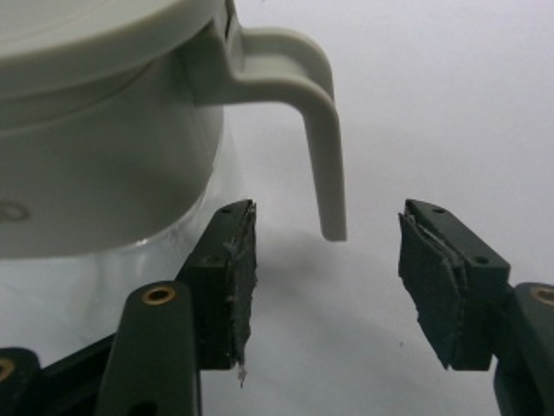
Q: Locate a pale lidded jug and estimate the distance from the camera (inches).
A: column 68, row 148, 2.6 inches
